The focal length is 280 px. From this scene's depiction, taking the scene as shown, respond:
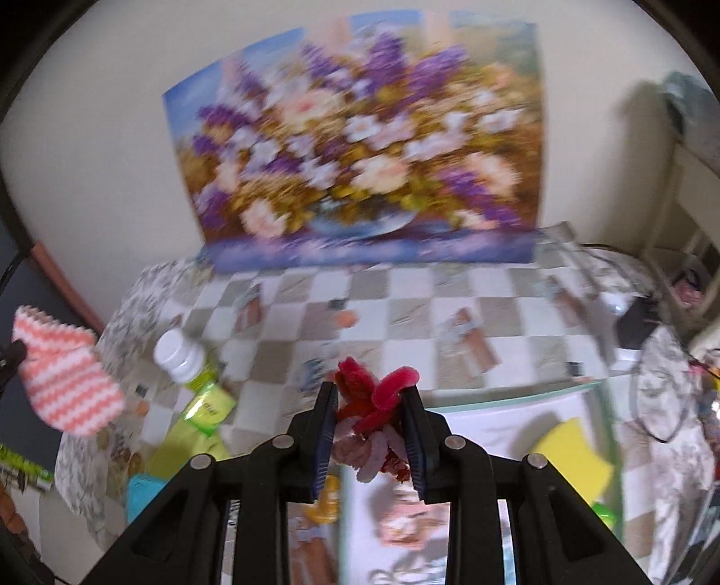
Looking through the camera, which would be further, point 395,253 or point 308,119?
point 395,253

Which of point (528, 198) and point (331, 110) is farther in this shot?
point (528, 198)

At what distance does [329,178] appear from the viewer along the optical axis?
14.23 inches

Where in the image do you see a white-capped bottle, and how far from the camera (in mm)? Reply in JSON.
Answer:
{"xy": [185, 356], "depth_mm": 279}

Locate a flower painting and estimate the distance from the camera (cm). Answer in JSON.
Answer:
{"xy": [360, 149], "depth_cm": 32.7}

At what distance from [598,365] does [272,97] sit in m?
0.580

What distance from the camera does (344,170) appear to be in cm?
35.1

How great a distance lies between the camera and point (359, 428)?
0.107 m

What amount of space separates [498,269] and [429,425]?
1.234 feet

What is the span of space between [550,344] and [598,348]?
86 mm

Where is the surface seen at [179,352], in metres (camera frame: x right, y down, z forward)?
(-0.218, 0.042, 0.271)

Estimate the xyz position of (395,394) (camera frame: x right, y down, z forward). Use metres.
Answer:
(0.012, 0.030, 0.104)

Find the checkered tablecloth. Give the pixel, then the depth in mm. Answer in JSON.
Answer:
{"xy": [405, 311], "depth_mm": 371}

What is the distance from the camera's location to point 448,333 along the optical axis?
0.337 metres

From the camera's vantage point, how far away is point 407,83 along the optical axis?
256 millimetres

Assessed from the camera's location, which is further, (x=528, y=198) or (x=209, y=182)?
(x=209, y=182)

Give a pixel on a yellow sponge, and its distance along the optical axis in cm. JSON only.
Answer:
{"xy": [572, 459], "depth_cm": 18.6}

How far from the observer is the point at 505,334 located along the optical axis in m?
0.321

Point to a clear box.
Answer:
[518,396]

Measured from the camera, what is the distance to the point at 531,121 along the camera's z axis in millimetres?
252

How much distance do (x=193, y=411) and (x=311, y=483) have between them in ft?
0.974

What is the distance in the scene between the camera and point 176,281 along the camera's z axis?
1.747 feet
